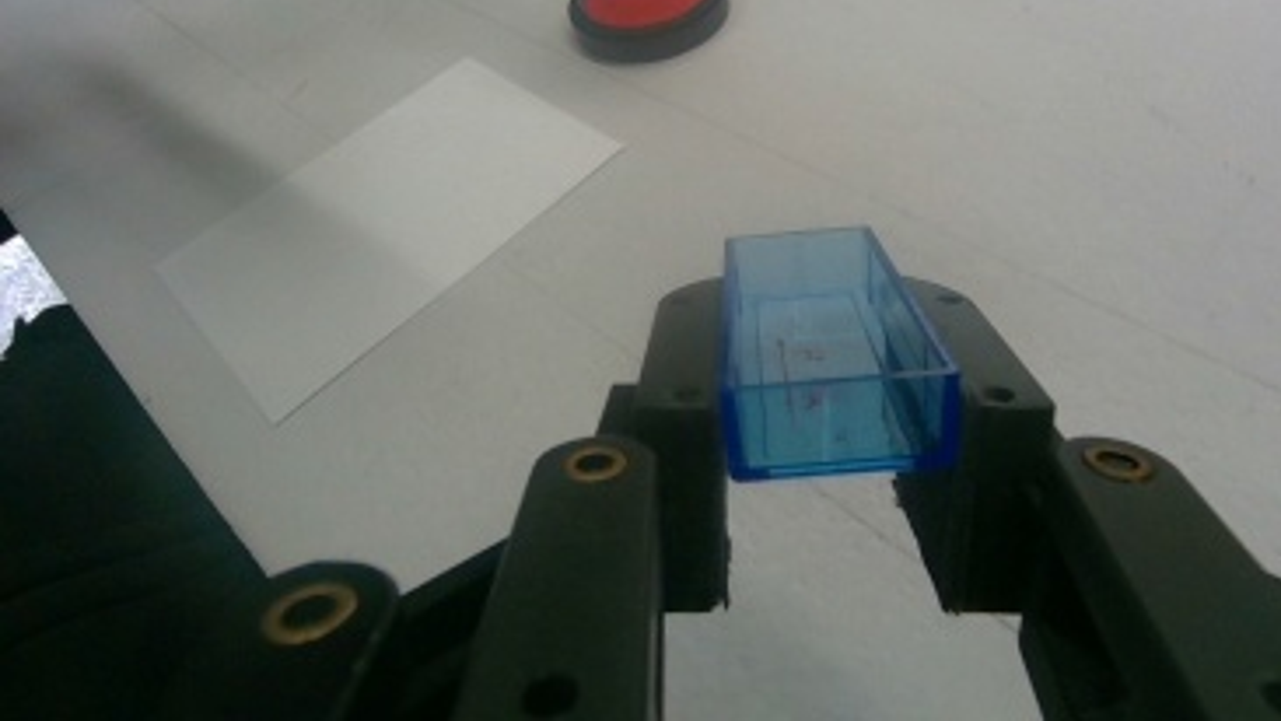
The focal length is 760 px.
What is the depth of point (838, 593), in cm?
17.8
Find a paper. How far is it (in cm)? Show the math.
Pixel: (306, 274)
Edges: (216, 345), (532, 95)
Apparent span = √((532 − 216)² + (345 − 95)²) = 403 px
Real span ≈ 14.5 cm
Distance from the camera = focal length × real span ÷ apparent span = 760 × 14.5 ÷ 403 = 27.3 cm
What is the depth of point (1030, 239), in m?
0.232
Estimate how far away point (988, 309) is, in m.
0.219
